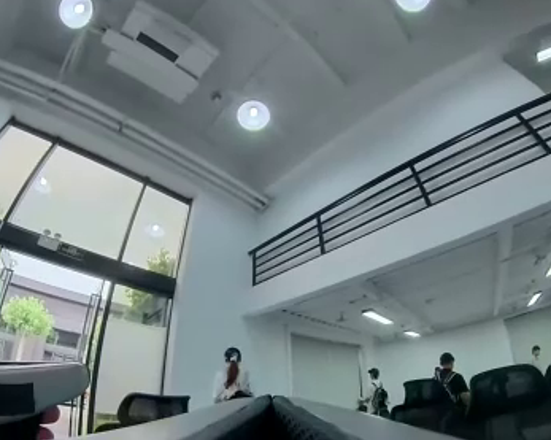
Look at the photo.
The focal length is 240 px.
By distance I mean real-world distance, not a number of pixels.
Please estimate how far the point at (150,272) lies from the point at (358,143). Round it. 376 cm
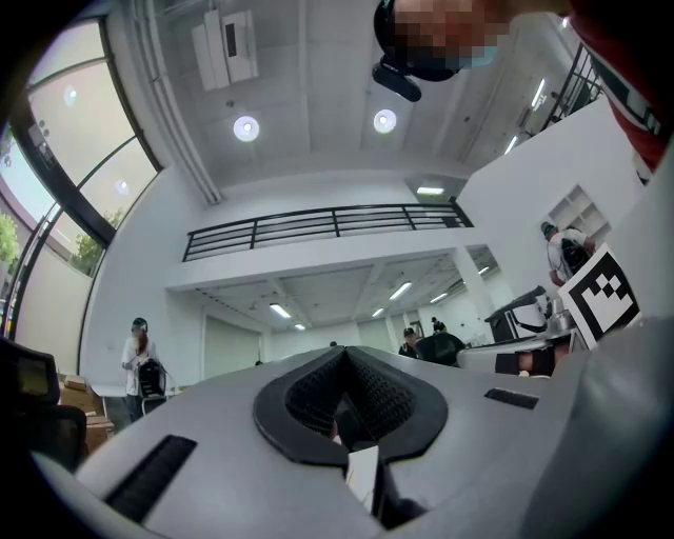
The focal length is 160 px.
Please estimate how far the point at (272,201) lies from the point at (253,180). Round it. 79 cm
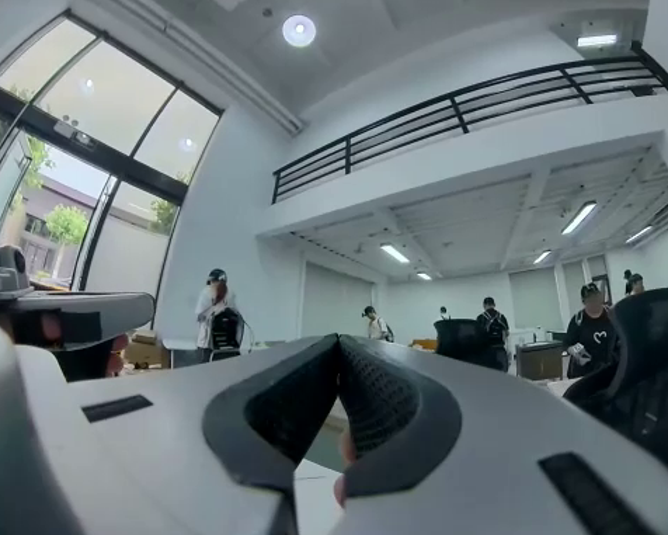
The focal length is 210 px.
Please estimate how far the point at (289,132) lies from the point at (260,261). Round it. 267 cm
